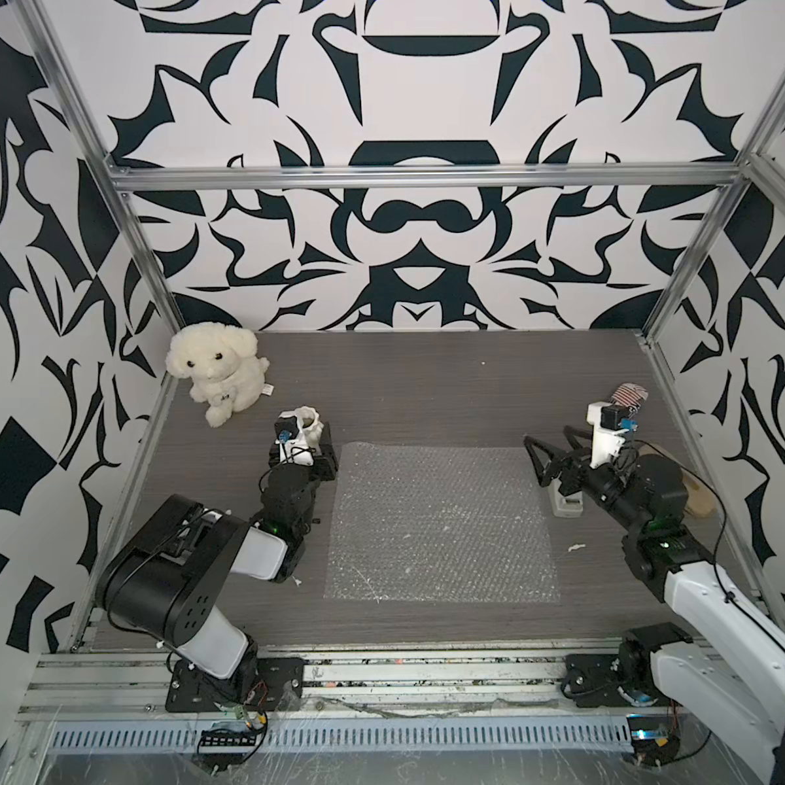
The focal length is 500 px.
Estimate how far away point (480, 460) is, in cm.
100.5
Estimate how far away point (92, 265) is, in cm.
92.3
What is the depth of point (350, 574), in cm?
86.1
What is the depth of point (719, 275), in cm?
103.9
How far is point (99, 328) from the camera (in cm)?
95.6
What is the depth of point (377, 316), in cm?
124.6
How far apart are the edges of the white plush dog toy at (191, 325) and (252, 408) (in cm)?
22.2
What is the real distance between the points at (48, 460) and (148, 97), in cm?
63.4
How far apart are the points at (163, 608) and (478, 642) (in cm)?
54.5
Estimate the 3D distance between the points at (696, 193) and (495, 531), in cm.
78.8
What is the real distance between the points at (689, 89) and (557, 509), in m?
0.767
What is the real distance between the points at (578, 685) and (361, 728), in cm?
33.2
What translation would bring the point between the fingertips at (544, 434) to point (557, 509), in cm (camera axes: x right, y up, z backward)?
5.8, -15.2, -11.7
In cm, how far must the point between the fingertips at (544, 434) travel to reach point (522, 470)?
20.2
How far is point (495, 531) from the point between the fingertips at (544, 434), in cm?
22.2
